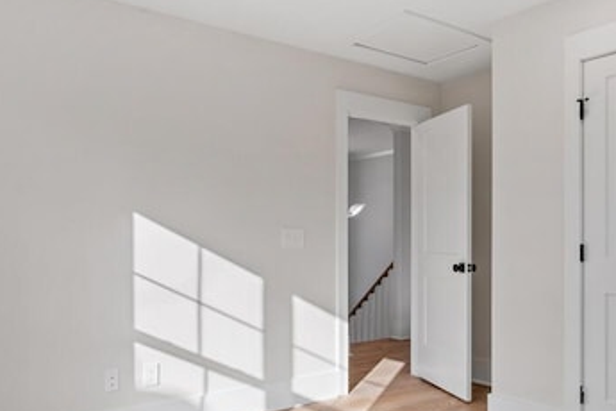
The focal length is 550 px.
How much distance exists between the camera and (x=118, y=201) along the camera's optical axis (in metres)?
3.18

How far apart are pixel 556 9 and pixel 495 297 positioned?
1670mm

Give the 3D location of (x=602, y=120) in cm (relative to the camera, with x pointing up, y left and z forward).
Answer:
(43, -151, 273)

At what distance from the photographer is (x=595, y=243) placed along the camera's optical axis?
2.73 m

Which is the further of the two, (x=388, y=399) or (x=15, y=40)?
(x=388, y=399)

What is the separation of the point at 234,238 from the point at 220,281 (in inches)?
11.2

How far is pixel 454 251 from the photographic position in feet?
12.7

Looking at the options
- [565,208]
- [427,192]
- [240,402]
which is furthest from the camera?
[427,192]

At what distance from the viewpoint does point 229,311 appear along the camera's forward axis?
3498 millimetres

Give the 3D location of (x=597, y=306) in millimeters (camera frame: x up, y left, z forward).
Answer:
(-521, -1492, 2709)

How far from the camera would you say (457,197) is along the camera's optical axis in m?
3.86

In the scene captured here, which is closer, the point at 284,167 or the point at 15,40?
the point at 15,40

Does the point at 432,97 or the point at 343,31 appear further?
the point at 432,97

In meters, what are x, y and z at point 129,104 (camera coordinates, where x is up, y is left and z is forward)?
(0.56, 0.98, 3.24)

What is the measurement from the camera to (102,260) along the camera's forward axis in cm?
312

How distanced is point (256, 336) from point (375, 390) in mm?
1090

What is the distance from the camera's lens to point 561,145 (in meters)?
2.91

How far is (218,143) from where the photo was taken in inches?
139

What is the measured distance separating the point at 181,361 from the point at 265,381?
602mm

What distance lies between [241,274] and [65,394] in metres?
1.16

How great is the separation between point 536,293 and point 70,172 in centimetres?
261

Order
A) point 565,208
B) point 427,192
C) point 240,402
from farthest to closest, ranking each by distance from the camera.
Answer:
1. point 427,192
2. point 240,402
3. point 565,208

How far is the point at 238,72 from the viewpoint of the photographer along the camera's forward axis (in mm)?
3625
